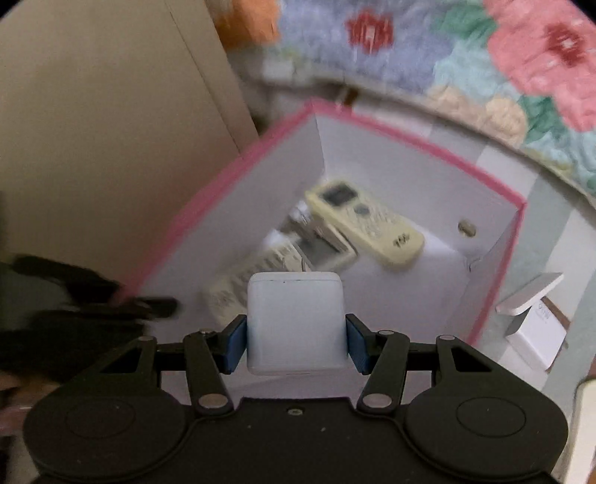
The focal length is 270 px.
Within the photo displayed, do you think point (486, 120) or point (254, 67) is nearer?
point (486, 120)

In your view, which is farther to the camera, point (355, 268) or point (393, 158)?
point (355, 268)

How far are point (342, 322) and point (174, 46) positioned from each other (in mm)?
244

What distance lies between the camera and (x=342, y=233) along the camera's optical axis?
0.26m

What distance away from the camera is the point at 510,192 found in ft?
0.47

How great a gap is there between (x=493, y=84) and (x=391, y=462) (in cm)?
28.4

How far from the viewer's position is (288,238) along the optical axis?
0.27 metres

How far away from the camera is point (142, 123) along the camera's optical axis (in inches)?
7.66

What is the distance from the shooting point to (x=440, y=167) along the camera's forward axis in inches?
7.20

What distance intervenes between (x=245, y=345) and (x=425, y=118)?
29.0cm

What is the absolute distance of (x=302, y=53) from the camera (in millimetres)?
222

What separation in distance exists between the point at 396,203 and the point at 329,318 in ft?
0.59

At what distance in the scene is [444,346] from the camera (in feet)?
0.26

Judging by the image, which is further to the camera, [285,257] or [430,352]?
[285,257]

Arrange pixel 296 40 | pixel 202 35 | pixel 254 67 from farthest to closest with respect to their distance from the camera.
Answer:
pixel 254 67
pixel 296 40
pixel 202 35

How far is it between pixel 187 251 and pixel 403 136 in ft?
0.64

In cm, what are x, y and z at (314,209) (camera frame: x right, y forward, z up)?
(2.2, 27.7, 4.8)

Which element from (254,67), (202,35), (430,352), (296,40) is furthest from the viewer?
(254,67)

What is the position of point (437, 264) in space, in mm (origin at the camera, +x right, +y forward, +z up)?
(139, 238, -8)

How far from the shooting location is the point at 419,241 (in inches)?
9.30

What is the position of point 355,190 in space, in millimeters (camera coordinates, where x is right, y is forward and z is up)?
(65, 274, 68)

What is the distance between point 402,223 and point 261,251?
0.465 ft

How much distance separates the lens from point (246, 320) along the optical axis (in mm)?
126
